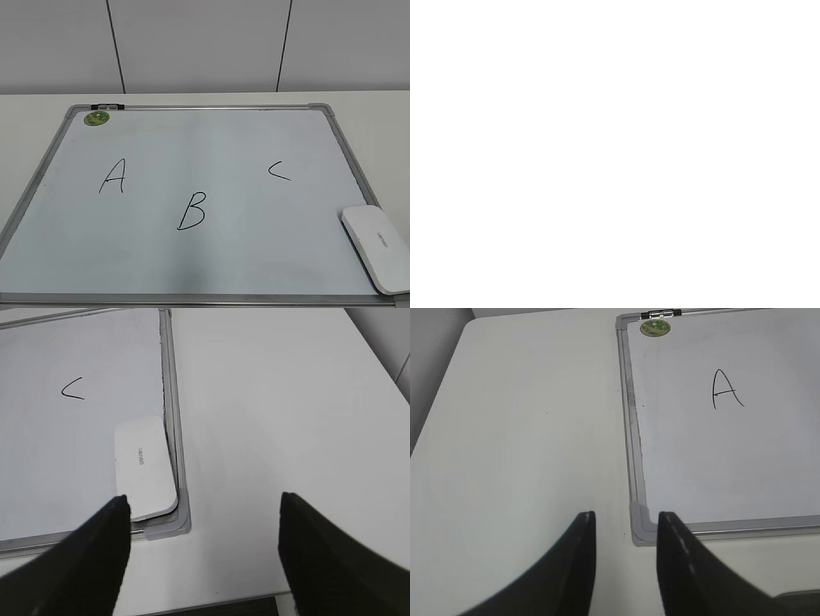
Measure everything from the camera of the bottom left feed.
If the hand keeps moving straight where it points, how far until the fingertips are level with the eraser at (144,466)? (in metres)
0.202 m

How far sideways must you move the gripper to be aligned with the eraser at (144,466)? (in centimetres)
6.0 cm to the left

